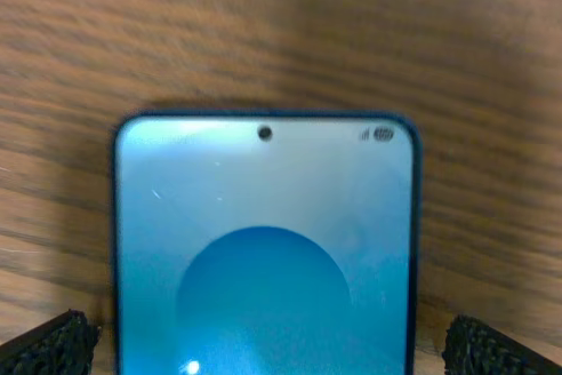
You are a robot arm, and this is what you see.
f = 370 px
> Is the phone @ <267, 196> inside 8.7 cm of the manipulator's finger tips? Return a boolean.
True
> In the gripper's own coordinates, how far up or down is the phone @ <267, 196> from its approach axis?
Up 3.4 cm
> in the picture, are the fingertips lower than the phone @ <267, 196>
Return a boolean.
True
